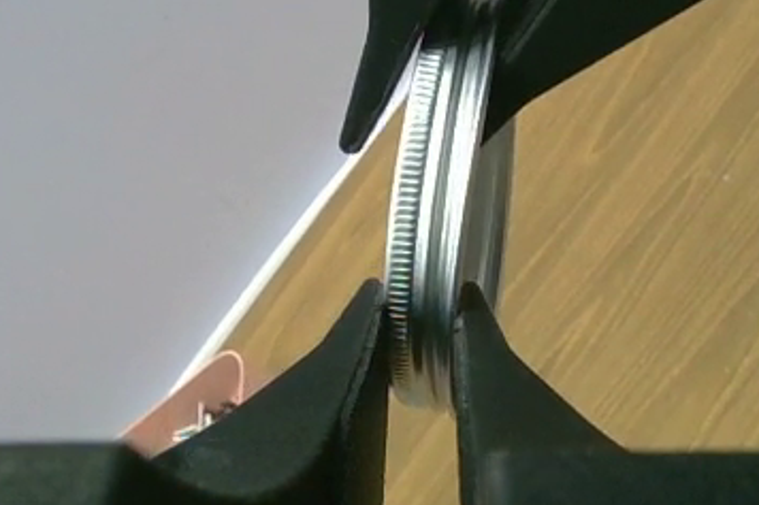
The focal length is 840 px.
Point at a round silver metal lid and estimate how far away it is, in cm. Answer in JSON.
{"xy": [450, 182], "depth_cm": 12.5}
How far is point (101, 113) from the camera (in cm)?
60.4
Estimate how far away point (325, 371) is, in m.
0.101
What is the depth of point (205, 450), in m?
0.076
